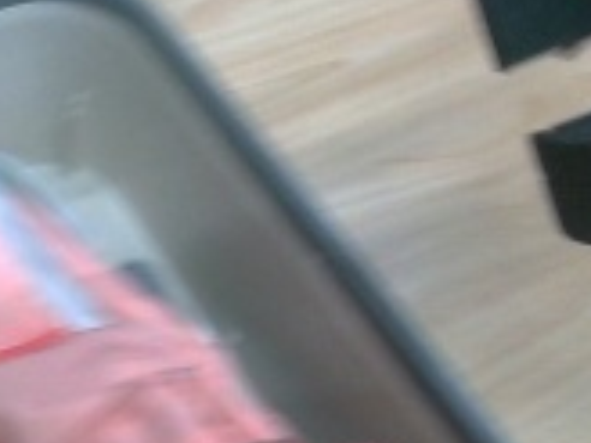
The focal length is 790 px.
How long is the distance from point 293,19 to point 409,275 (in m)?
0.150

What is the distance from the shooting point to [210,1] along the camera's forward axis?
1.292 ft

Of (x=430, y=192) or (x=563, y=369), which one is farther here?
(x=430, y=192)

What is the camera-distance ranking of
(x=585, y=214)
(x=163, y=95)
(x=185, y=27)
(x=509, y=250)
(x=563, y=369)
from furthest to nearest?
(x=185, y=27)
(x=509, y=250)
(x=563, y=369)
(x=163, y=95)
(x=585, y=214)

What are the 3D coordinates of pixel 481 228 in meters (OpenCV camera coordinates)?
(0.076, 0.004, 0.346)

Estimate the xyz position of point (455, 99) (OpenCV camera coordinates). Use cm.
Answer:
(7.3, -5.7, 39.0)

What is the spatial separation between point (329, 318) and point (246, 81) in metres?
0.180

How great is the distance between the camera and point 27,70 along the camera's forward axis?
0.267 metres

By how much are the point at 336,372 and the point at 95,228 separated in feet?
0.404

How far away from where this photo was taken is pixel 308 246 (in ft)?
0.707

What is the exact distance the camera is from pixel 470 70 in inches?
15.97

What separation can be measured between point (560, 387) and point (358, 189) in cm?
11.1

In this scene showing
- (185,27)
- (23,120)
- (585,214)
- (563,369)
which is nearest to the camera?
(585,214)

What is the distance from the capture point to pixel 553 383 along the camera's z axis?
1.012ft

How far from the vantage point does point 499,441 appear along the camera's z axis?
18.7 cm

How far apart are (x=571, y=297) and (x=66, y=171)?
0.211 m

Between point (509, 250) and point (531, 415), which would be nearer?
point (531, 415)

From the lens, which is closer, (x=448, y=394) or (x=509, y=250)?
(x=448, y=394)

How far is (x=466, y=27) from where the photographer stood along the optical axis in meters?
0.425

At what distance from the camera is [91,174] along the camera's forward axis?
31.1 cm

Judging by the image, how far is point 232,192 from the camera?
234mm

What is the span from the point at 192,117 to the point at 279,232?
1.87 inches

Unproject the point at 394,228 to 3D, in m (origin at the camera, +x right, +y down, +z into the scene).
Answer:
(0.040, 0.004, 0.335)
